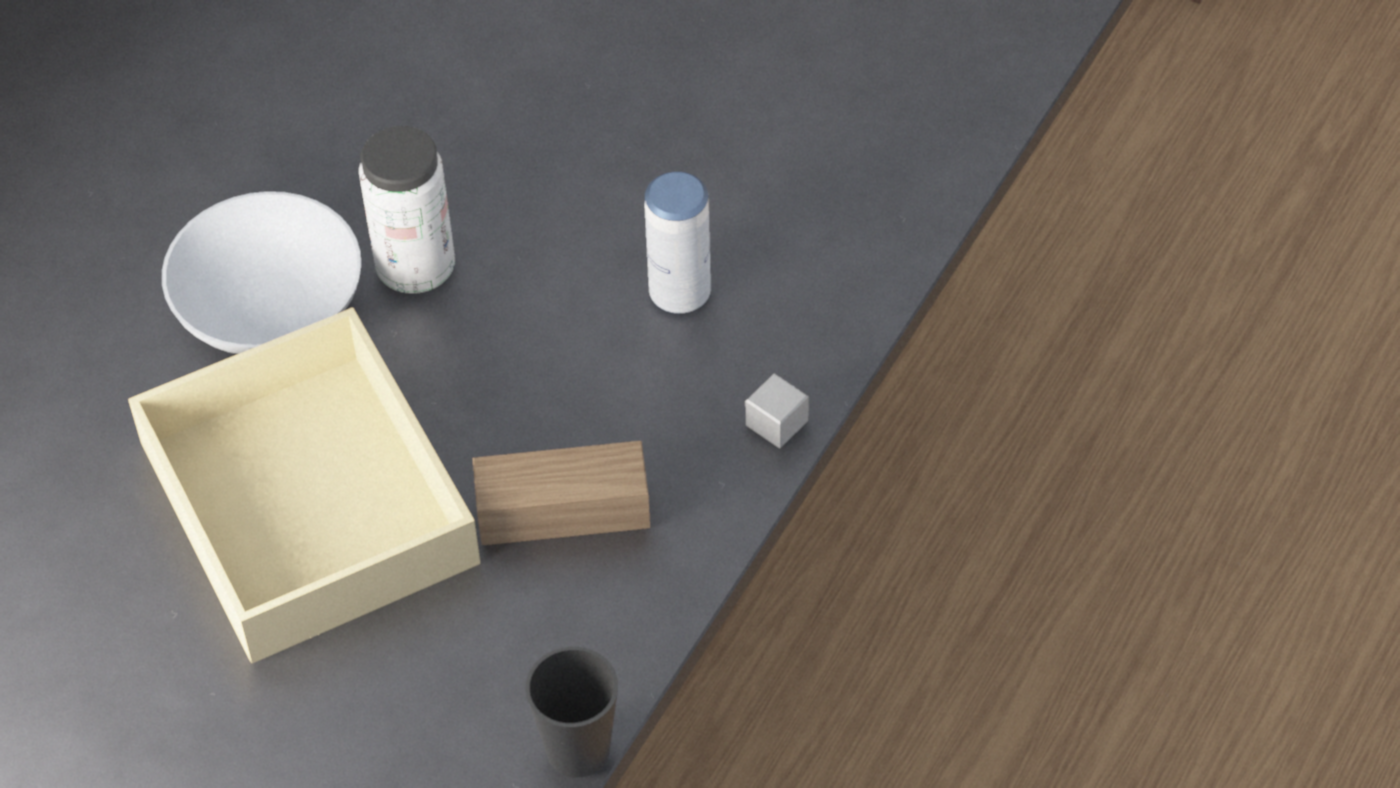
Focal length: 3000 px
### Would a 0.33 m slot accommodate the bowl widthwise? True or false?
true

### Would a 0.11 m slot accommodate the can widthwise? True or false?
true

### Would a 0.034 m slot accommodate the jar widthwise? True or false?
false

